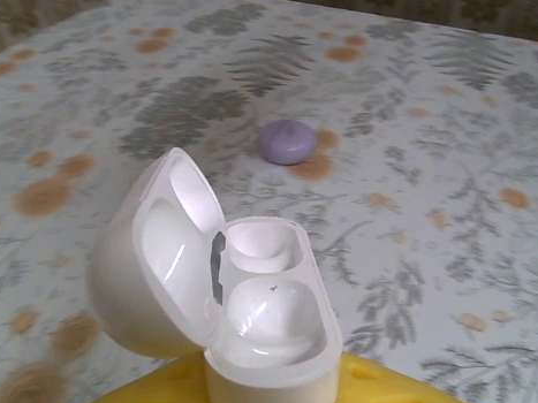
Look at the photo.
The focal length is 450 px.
Tell me how wide the flat round purple disc is. Report lengths in millimeters. Return JSON.
Answer:
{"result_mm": 50}
how far is the flat round purple disc at pixel (288, 143) from the table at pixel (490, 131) in real life
Report lengths in millimeters. Return JSON.
Answer:
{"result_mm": 192}
